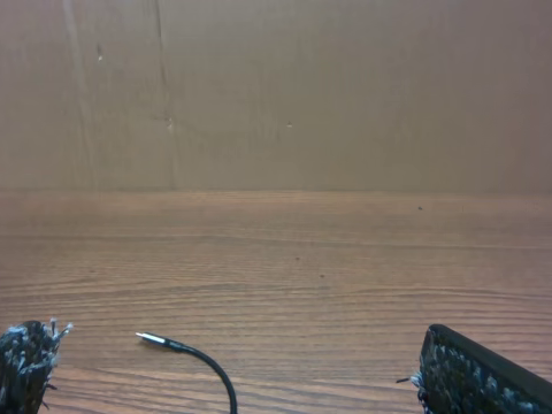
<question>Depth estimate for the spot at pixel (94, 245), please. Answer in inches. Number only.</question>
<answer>18.6</answer>
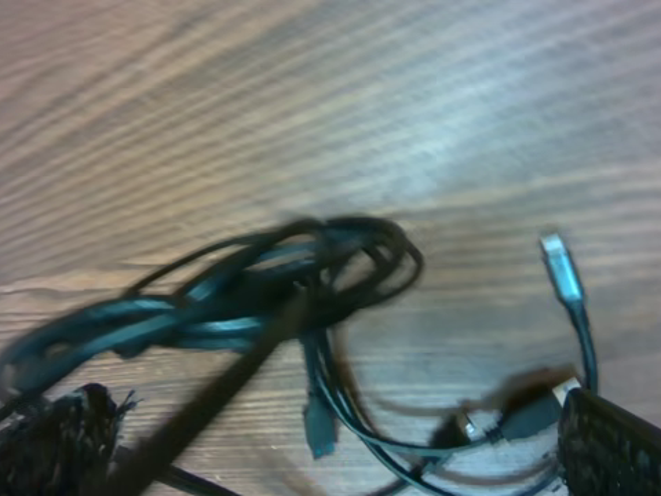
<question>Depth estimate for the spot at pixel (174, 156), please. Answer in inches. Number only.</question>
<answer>9.7</answer>
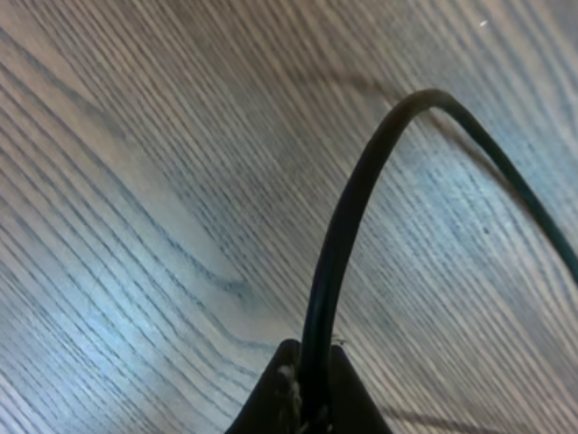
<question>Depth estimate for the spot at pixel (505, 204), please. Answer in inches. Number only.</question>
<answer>6.9</answer>
